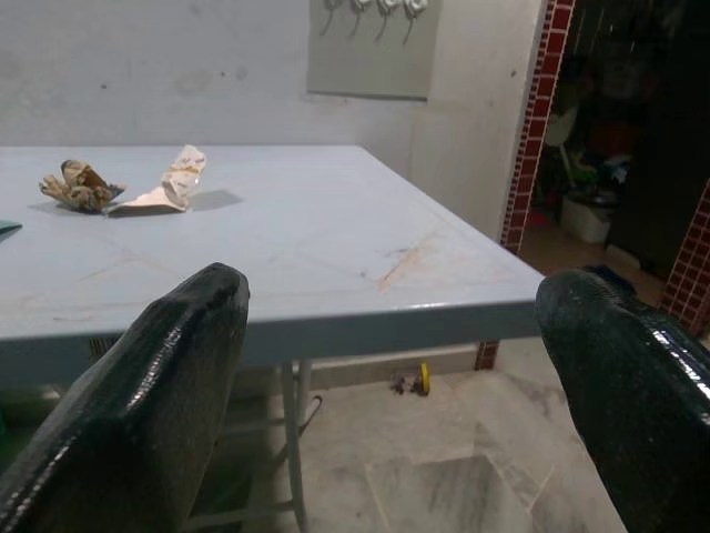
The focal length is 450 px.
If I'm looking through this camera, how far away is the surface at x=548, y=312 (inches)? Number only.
3.8

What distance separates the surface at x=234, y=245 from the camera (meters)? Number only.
0.470

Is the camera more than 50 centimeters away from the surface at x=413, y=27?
Yes.

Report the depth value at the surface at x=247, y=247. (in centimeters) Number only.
46.9

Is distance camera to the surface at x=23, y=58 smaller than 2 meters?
Yes.

